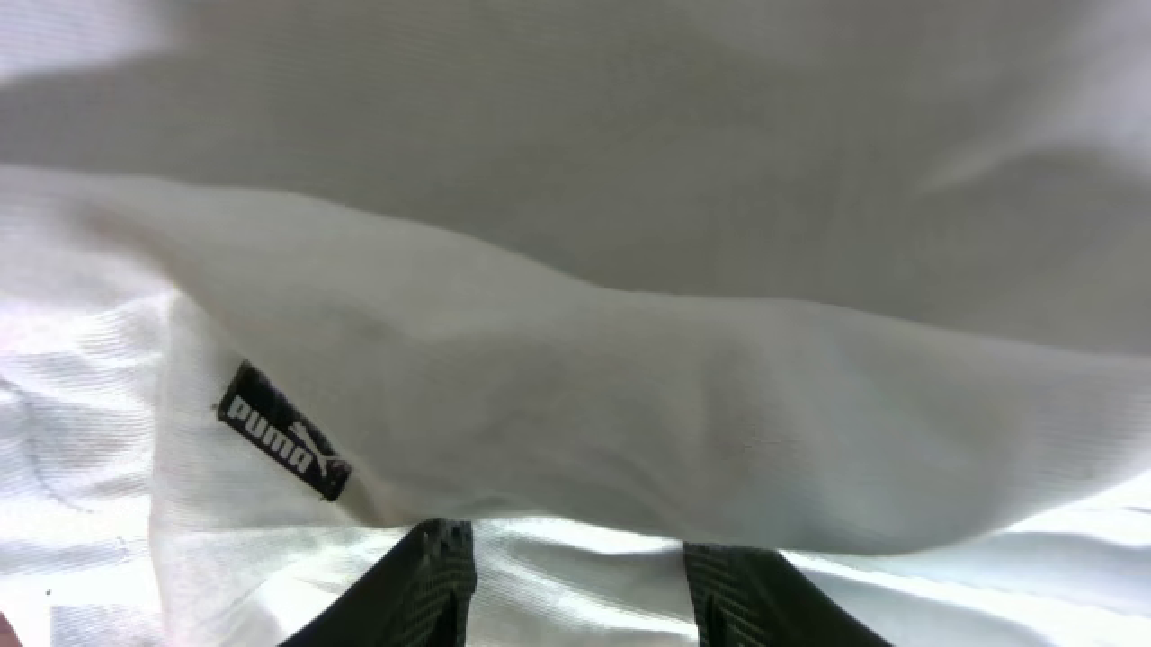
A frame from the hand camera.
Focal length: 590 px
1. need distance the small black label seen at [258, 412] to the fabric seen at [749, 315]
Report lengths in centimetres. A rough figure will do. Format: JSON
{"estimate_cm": 8}
